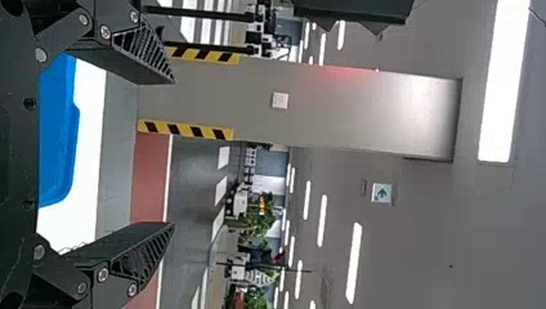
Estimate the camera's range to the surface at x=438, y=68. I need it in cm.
Maybe 268.6 cm.
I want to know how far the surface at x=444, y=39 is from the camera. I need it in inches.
It's roughly 103.5 in from the lens.
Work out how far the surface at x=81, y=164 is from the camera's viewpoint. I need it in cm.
Close to 48.1 cm.
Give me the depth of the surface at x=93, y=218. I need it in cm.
The depth is 53.4 cm.
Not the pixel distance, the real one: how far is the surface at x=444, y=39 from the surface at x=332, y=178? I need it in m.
About 3.998 m apart.
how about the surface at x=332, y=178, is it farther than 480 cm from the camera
Yes.
